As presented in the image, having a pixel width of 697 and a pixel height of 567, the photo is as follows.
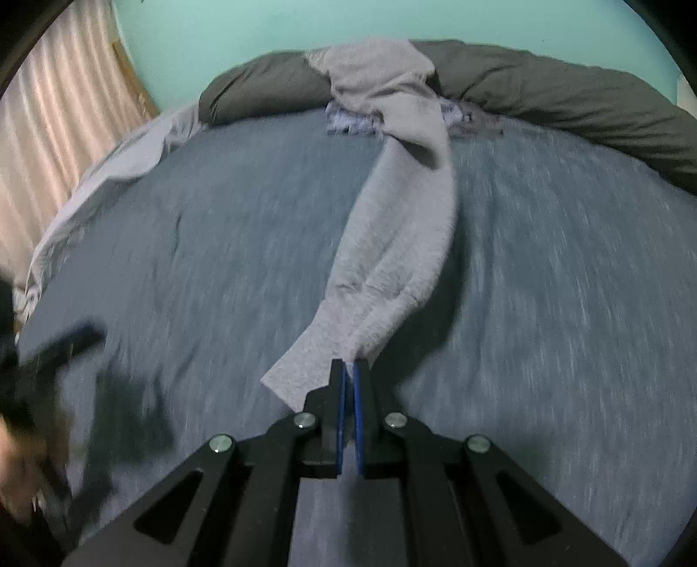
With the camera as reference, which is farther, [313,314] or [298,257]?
[298,257]

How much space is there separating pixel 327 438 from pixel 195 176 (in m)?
0.629

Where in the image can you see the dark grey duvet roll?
(566, 100)

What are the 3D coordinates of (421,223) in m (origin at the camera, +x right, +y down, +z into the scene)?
(0.059, -0.061, 0.207)

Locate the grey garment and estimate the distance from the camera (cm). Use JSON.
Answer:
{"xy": [401, 227], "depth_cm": 20.8}

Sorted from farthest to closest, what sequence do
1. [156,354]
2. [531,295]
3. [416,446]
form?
[156,354]
[531,295]
[416,446]

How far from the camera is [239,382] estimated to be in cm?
18.7

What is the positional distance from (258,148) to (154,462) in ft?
1.918

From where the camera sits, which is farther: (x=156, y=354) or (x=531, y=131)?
(x=531, y=131)

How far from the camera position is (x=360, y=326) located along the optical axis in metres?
0.161

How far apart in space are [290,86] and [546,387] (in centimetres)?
82.6

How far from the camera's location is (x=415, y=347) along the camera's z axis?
7.07 inches

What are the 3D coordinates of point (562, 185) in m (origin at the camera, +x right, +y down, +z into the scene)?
(0.299, -0.158, 0.260)

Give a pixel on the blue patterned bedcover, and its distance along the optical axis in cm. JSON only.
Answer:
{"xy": [566, 284], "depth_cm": 17.9}

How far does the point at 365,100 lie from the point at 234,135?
0.417 m

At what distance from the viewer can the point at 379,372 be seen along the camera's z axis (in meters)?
0.176

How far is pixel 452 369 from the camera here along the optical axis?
0.164m

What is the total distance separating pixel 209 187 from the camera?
0.426 meters

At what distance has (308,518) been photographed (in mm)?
124

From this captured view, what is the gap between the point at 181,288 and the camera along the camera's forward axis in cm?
26.6
